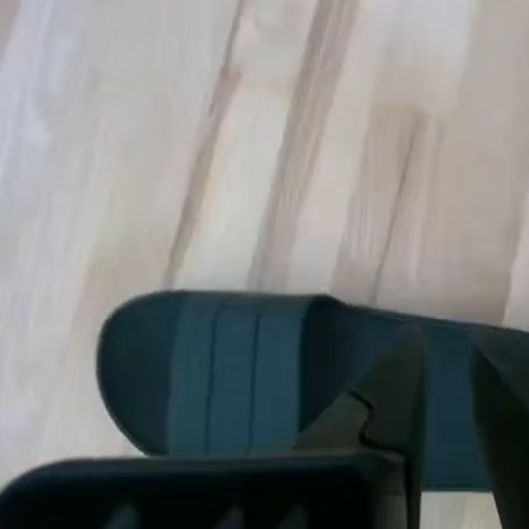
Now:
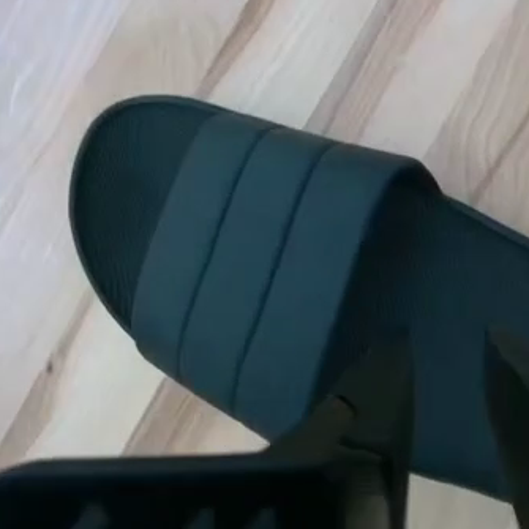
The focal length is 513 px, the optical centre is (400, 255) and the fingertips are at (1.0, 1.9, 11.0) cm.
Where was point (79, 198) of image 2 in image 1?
[106, 382]
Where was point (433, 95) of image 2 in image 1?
[325, 235]
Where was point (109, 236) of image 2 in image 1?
[136, 401]
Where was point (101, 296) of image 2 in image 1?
[140, 447]
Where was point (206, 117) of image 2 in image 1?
[181, 300]
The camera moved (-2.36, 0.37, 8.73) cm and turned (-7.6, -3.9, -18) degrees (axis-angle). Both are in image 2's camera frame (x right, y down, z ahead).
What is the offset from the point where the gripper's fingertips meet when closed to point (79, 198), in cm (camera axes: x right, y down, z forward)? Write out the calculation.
Match in image 1: (106, 382)
Lens distortion: small
With the camera's turn undone = (106, 382) rotated by (7.6, 3.9, 18) degrees = (140, 223)
Shift in x = 140 - 79 = 61 px
Pixels from centre = 140 - 400 = -260 px
Depth = (focal length * move right - pixels from centre * move ahead) / shift = (513 * (-2.36) - (-260) * 8.73) / 61 = (-1210.68 - (-2269.8)) / 61 = 1059.12 / 61 = 17.4 cm
Right of the camera = (x - centre x) * depth / focal length = (79 - 400) * 17.4 / 513 = -10.9 cm
Down from the camera = (y - centre y) * depth / focal length = (198 - 255) * 17.4 / 513 = -1.9 cm
From the fingertips = (right, down, depth) - fingertips = (-10.9, -1.9, 17.4) - (1.0, 1.9, 11.0) = (-11.9, -3.8, 6.4) cm
Between the fingers? no
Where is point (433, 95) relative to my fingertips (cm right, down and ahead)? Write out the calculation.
Match in image 1: (325, 235)
Lens distortion: small
With the camera's turn undone = (325, 235) rotated by (7.6, 3.9, 18) degrees = (380, 150)
Shift in y = 150 - 95 = 55 px
Pixels from centre = 150 - 255 = -105 px
Depth = (focal length * move down - pixels from centre * move ahead) / shift = (513 * 0.37 - (-105) * 8.73) / 55 = (189.81 - (-916.65)) / 55 = 1106.46 / 55 = 20.1 cm
Right of the camera = (x - centre x) * depth / focal length = (433 - 400) * 20.1 / 513 = 1.3 cm
Down from the camera = (y - centre y) * depth / focal length = (95 - 255) * 20.1 / 513 = -6.3 cm
From the fingertips = (right, down, depth) - fingertips = (1.3, -6.3, 20.1) - (1.0, 1.9, 11.0) = (0.3, -8.2, 9.1) cm
Between the fingers? no
